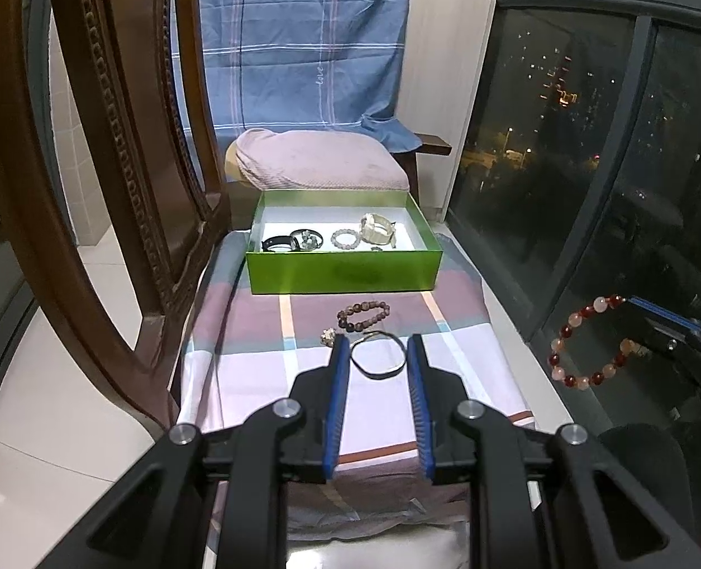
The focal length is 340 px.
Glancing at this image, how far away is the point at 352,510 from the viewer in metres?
0.396

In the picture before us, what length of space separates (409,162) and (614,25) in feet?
2.769

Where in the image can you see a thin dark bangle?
(377, 360)

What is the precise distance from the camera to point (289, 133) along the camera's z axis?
2.773 ft

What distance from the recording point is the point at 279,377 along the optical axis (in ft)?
1.242

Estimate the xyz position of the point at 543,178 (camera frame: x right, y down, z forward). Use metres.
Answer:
(0.627, -0.337, 0.950)

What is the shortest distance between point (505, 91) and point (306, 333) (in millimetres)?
1212

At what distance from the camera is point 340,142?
2.725 ft

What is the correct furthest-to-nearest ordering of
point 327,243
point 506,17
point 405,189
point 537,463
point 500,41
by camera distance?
point 500,41, point 506,17, point 405,189, point 327,243, point 537,463

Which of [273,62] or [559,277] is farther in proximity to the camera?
[273,62]

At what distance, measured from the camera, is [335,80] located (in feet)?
3.535

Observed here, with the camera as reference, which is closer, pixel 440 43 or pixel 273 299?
pixel 273 299

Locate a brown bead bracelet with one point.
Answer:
[363, 314]

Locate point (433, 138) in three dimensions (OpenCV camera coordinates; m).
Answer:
(0.307, -0.546, 1.180)

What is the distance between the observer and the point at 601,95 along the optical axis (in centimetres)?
63.5

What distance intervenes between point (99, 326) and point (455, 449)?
9.19 inches

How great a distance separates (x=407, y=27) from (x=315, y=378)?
134.4 cm

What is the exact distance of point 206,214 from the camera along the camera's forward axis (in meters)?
0.442

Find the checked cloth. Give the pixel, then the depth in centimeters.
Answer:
[265, 372], 38.1 centimeters

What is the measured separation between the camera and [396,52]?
103.0cm
